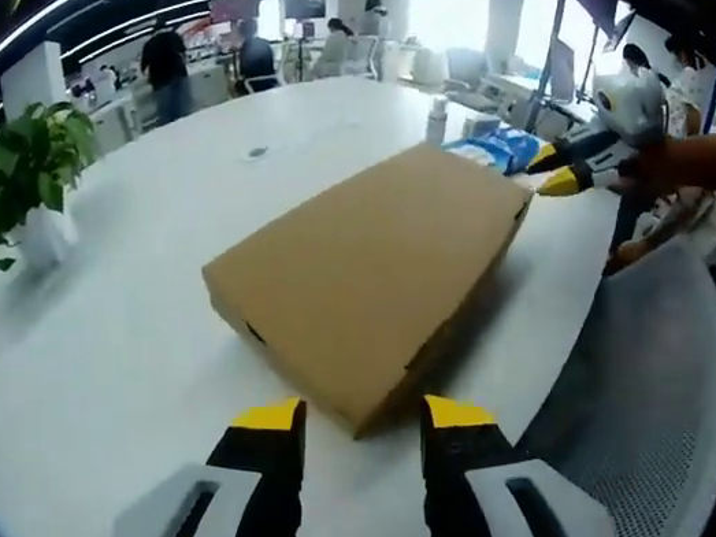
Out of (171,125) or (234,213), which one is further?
(171,125)

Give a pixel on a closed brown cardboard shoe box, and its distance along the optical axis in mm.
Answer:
(367,269), 198 mm

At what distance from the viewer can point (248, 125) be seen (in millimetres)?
644

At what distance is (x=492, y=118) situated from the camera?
1.777 ft

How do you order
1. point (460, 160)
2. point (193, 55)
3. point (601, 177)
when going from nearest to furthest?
point (601, 177) < point (460, 160) < point (193, 55)

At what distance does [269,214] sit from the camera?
38.0 cm

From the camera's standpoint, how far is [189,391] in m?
0.211

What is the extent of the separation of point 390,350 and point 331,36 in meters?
3.345

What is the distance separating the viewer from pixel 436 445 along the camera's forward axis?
2.97 inches

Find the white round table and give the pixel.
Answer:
(107, 344)

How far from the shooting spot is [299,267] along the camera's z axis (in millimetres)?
194

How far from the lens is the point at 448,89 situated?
2.333 m

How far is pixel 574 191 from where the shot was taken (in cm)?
23.0

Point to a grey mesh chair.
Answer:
(641, 428)

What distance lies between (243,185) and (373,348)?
0.383 metres

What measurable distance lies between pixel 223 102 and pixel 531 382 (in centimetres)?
328.6

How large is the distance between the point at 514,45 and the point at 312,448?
4751 millimetres

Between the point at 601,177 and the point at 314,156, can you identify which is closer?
the point at 601,177

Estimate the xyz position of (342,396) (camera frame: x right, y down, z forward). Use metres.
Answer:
(-0.008, 0.069, 0.145)

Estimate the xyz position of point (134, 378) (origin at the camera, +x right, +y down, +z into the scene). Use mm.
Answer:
(-225, 109, 210)
